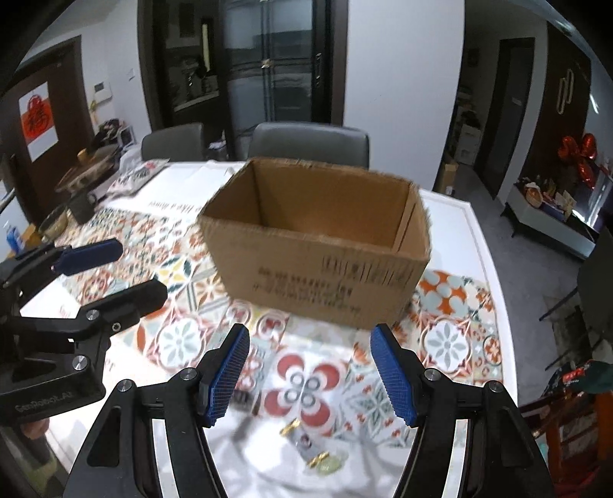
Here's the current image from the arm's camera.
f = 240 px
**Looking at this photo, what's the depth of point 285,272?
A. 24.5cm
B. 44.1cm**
A

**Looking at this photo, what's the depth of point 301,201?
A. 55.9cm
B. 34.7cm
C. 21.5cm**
B

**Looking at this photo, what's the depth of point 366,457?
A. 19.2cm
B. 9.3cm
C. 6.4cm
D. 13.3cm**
A

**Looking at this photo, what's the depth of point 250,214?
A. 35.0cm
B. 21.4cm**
A

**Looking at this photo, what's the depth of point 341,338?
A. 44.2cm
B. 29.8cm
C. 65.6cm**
B

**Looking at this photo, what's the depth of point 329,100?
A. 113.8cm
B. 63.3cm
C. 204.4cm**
A

